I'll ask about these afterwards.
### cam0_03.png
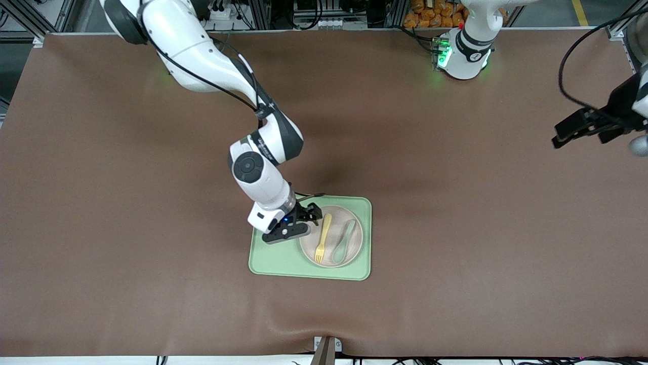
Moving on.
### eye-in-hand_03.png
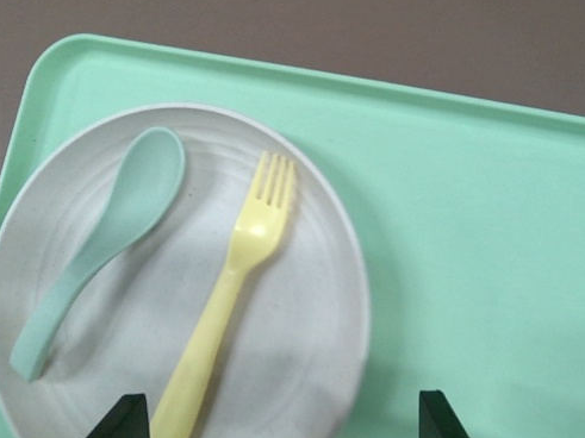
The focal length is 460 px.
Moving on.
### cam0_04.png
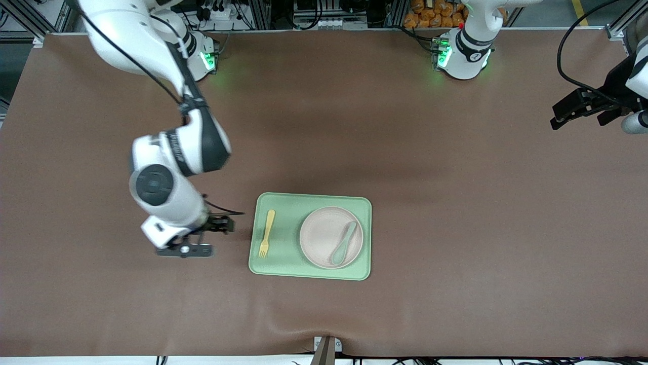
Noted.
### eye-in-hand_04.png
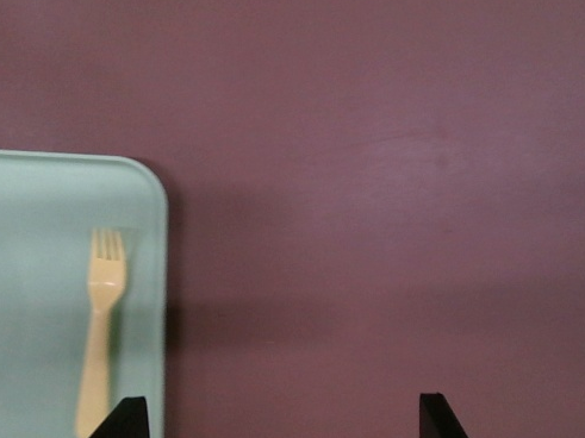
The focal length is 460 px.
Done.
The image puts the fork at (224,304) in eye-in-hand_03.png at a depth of 8.7 inches.
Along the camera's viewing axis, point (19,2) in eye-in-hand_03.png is 11.7 inches out.
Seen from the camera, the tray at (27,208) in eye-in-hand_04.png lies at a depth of 12.7 inches.
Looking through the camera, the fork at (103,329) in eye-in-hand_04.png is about 12.9 inches away.
